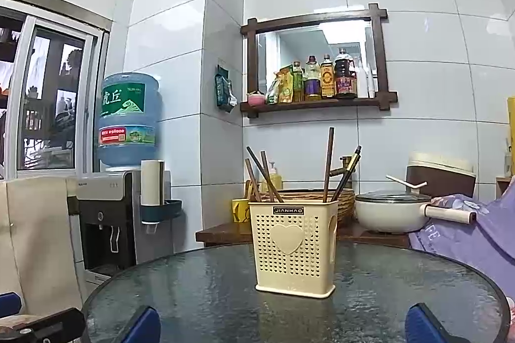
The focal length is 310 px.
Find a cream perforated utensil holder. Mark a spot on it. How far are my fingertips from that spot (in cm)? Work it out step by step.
Where the fingertips would meet: at (284, 302), depth ≈ 12.9 cm
Cream perforated utensil holder: at (294, 236), depth ≈ 49.1 cm
Ahead = object depth - fingertip depth = 49.1 - 12.9 = 36.2 cm
Right of the fingertips ≈ 1.9 cm
Down from the fingertips ≈ -0.7 cm
Straight-line distance = √(ahead² + right² + down²) = √(36.2² + 1.9² + (-0.7)²) = 36.3 cm
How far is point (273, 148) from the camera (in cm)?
153.1
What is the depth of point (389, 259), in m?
0.709
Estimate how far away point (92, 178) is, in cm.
103.8
